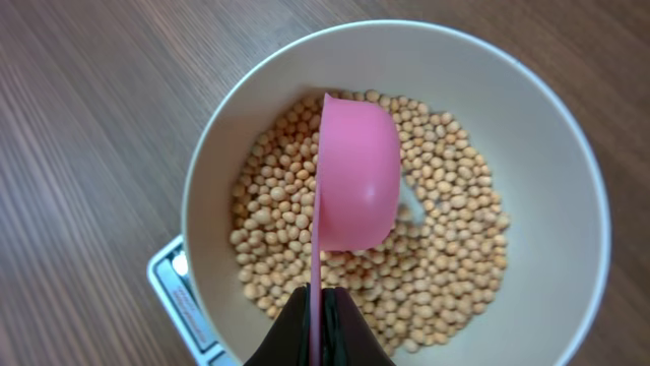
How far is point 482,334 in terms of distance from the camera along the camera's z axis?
15.0 cm

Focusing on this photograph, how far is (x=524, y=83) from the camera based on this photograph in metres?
0.138

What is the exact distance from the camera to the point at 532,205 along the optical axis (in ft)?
0.518

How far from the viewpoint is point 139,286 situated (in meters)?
0.236

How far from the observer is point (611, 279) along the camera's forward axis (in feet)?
0.684

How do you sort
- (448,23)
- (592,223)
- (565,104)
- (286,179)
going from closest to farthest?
(592,223) < (286,179) < (565,104) < (448,23)

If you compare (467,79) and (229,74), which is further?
(229,74)

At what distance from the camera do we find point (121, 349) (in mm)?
228

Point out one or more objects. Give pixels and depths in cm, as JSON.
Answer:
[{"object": "round white bowl", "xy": [537, 121], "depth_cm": 14.1}, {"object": "pink plastic scoop", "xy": [354, 174], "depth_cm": 12.6}]

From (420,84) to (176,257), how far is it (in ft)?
0.619

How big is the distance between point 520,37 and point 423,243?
0.624 feet

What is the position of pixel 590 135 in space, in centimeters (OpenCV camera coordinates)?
(18.9, -3.3, 22.9)

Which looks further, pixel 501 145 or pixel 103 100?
pixel 103 100

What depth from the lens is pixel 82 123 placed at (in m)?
0.269

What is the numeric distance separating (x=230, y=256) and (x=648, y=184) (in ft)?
0.893

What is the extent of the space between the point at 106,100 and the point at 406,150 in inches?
9.78

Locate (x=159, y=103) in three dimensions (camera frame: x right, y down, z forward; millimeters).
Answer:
(-131, -64, 266)

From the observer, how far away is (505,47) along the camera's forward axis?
250mm
